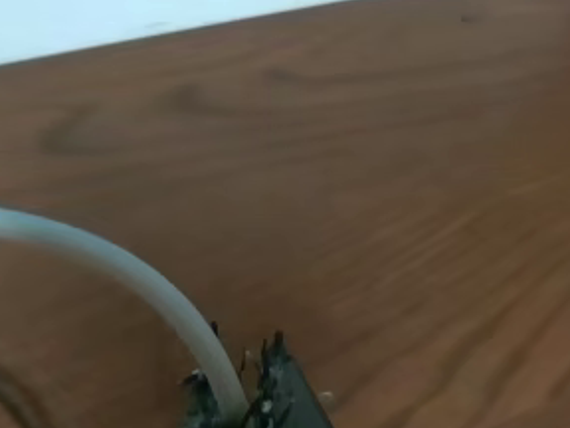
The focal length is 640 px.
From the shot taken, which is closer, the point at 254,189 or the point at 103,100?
the point at 254,189

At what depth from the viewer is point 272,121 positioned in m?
0.442

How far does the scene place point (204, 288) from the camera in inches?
13.78

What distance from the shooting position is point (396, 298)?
14.22 inches

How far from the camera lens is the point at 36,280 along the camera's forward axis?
0.340 metres

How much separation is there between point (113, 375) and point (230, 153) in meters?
0.166

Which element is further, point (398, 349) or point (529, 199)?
point (529, 199)

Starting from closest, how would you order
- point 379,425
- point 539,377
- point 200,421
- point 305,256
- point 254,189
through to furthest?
point 200,421 < point 379,425 < point 539,377 < point 305,256 < point 254,189

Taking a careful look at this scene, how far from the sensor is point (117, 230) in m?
0.368

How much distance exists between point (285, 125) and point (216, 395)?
14.33 inches

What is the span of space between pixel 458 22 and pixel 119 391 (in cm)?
41.0

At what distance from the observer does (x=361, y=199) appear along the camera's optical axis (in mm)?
406

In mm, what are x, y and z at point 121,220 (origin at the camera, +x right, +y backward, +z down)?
(-97, -372, 4)

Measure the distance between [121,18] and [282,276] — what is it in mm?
243

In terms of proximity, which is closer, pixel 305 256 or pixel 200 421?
pixel 200 421

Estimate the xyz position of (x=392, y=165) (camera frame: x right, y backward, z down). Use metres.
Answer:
(0.070, -0.427, -0.032)

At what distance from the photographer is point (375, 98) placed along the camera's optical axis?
1.547 feet

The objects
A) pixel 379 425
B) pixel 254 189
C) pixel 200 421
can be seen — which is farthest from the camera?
pixel 254 189

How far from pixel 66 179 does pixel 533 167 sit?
30.4 centimetres

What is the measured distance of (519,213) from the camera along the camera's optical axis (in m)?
0.413

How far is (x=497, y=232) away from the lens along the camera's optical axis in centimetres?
40.0

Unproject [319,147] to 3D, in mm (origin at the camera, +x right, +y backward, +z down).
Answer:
(22, -431, -45)

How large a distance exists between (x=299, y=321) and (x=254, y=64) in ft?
0.724
